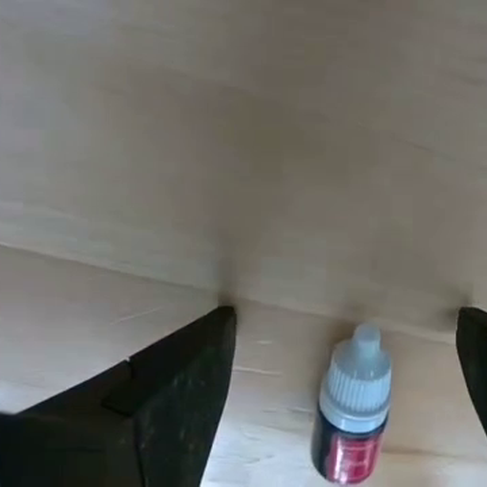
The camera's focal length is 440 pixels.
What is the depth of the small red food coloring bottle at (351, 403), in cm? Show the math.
True size ≈ 1.6 cm
Opposite edges: (320, 399), (387, 409)
Apparent size = √((387 − 320)² + (409 − 399)²) = 68 px
Depth = focal length × true size / apparent size = 440 × 1.6 / 68 = 10.4 cm
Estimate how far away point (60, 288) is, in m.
0.10
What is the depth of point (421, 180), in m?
0.09
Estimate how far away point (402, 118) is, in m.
0.08
